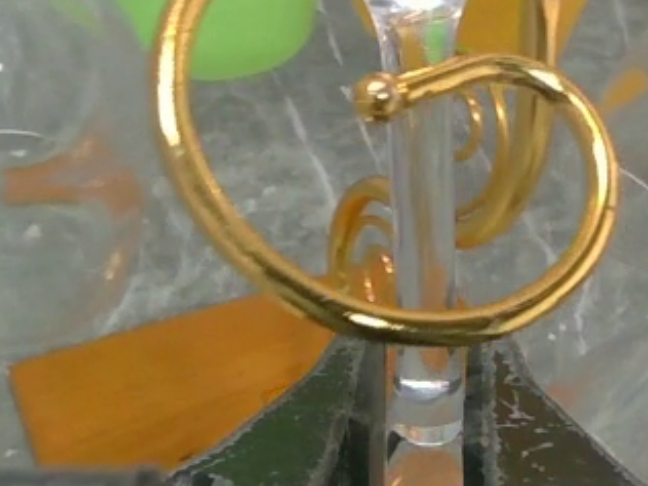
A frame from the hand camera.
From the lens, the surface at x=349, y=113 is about 21.0 inches away.
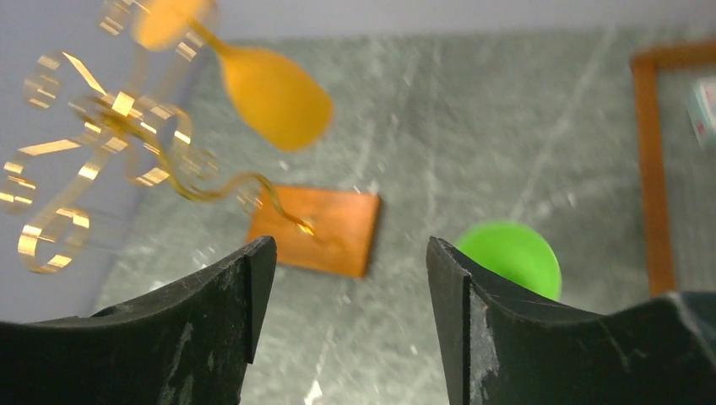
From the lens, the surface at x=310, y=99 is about 14.2 inches away.
